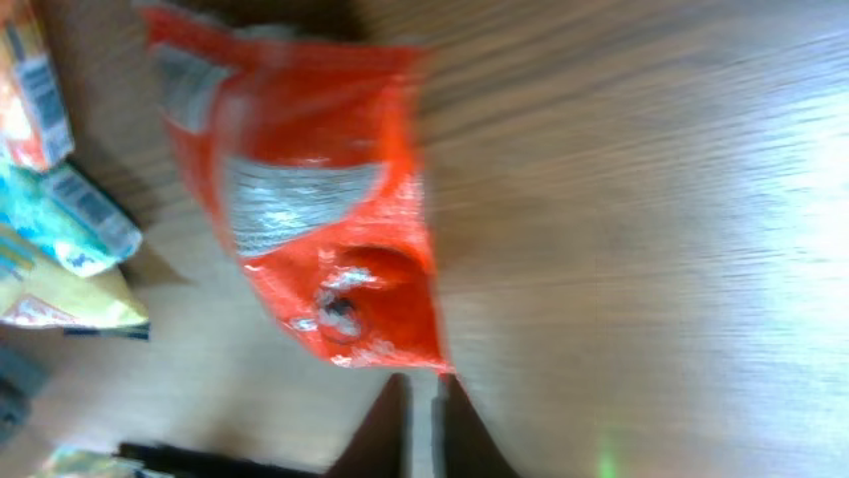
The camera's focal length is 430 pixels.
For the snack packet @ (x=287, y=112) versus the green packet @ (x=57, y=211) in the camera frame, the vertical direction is up.
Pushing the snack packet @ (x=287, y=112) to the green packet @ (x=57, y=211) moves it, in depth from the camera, farther
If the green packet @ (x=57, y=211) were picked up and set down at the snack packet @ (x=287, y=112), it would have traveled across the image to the right.
